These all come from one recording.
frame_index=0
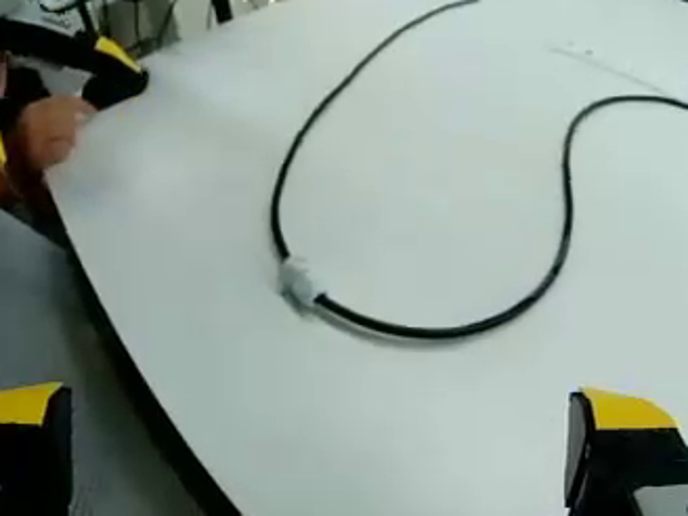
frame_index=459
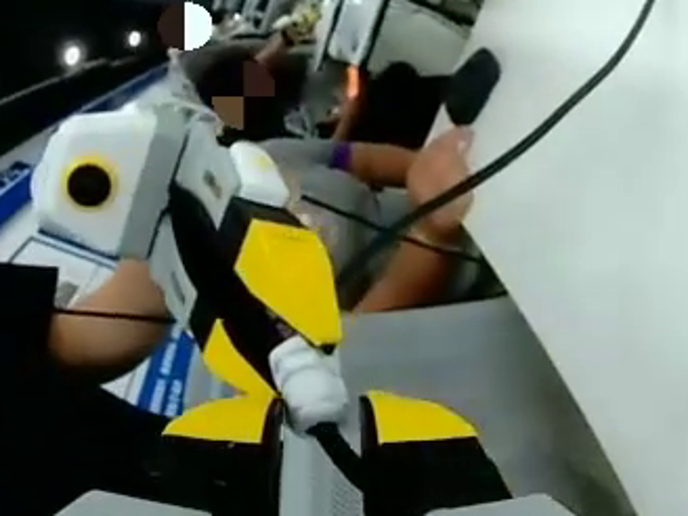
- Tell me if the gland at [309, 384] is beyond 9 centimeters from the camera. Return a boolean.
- True
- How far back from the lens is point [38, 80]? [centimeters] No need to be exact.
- Approximately 240 centimeters
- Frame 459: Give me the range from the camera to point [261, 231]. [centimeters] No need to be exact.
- Approximately 14 centimeters
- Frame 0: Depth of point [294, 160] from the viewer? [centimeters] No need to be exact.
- Approximately 37 centimeters
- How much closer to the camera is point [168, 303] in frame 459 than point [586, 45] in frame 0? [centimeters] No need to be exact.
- 31 centimeters
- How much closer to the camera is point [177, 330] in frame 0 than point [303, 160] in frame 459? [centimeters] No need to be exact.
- 50 centimeters
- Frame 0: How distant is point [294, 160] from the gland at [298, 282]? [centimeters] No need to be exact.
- Approximately 14 centimeters
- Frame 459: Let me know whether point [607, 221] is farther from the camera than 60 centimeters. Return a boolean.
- False
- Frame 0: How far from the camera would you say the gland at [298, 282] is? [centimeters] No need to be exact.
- Approximately 26 centimeters
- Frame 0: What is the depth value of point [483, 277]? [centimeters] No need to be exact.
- Approximately 27 centimeters
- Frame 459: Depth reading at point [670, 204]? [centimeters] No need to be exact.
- Approximately 21 centimeters
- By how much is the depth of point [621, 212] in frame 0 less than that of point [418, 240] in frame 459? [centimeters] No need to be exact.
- 21 centimeters
